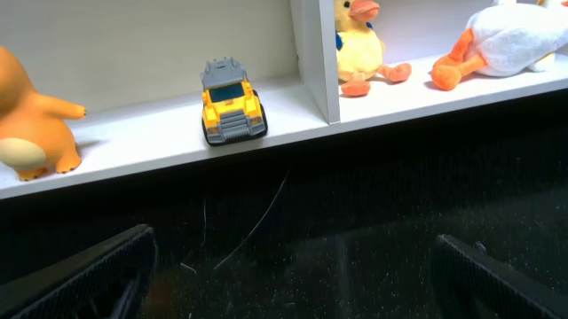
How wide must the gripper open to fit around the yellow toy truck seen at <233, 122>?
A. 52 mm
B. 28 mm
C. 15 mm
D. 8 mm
A
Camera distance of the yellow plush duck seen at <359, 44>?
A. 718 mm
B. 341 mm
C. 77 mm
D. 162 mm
B
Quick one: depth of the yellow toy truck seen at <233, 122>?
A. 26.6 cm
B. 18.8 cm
A
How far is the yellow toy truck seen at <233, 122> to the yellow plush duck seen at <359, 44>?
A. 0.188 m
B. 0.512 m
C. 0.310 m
A
